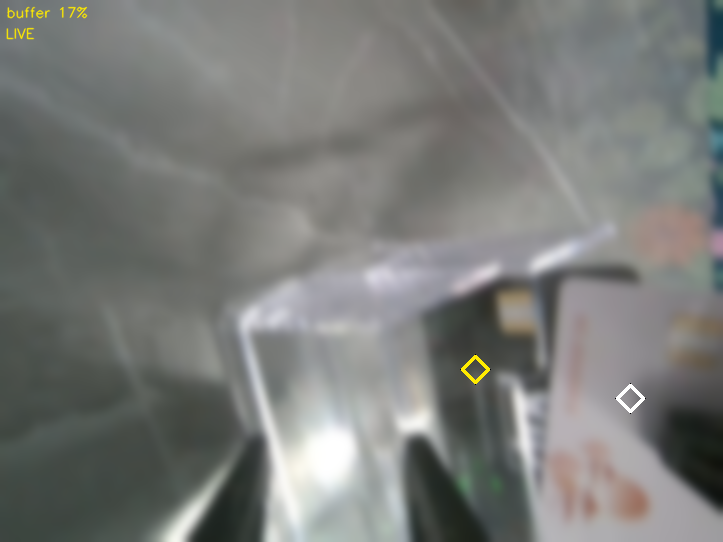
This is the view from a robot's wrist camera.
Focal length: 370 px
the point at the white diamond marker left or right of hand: right
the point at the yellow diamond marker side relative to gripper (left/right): right
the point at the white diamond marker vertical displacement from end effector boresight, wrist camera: 0.8 inches up
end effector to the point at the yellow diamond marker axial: 0.8 inches
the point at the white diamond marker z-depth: 3.4 inches
